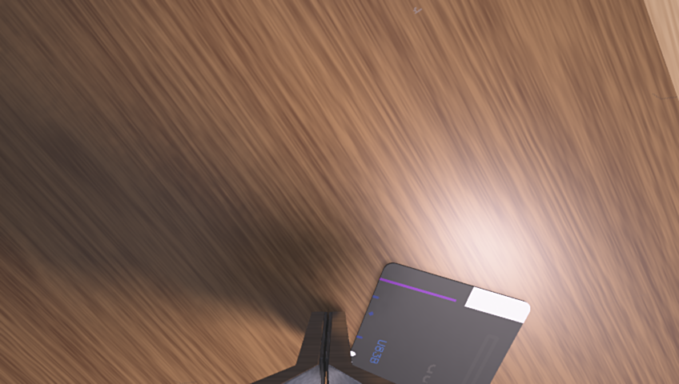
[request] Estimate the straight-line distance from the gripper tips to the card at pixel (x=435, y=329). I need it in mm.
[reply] 37 millimeters
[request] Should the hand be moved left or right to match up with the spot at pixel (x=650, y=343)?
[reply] right
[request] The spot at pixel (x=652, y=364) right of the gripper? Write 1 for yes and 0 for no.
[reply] 1
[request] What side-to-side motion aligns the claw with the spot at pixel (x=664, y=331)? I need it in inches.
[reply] right 4.8 inches
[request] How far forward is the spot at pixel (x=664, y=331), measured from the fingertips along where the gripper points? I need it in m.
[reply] 0.006 meters
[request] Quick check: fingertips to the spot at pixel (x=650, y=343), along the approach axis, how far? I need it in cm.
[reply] 0.5 centimeters
